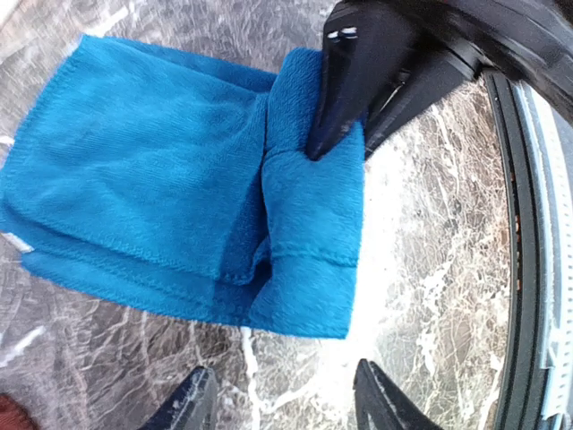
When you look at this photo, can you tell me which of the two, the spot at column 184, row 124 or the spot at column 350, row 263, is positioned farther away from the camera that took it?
The spot at column 184, row 124
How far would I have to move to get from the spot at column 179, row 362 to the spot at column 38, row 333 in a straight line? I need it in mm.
89 millimeters
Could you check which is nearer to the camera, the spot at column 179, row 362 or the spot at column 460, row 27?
The spot at column 460, row 27
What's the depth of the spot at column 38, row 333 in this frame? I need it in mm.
132 millimeters
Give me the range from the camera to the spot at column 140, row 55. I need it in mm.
170 millimeters
